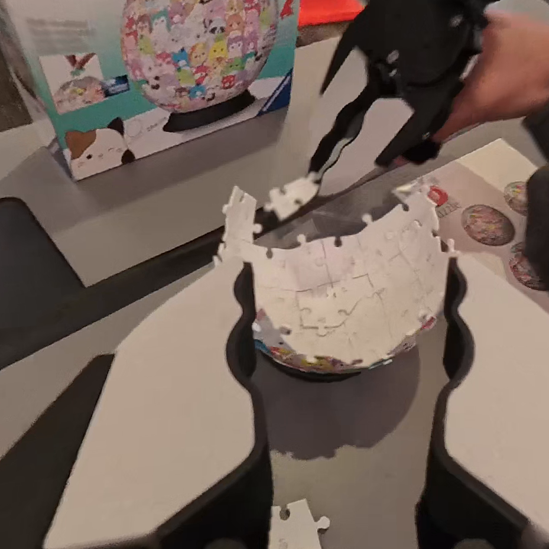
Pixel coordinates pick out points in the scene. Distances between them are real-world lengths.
Point 142,455 lies at a distance from point 130,91 of about 31.3 centimetres.
Point 276,76 lies at a distance from point 62,256 of about 21.8 centimetres.
Point 508,364 lies at a distance from point 132,544 of about 6.6 centimetres.
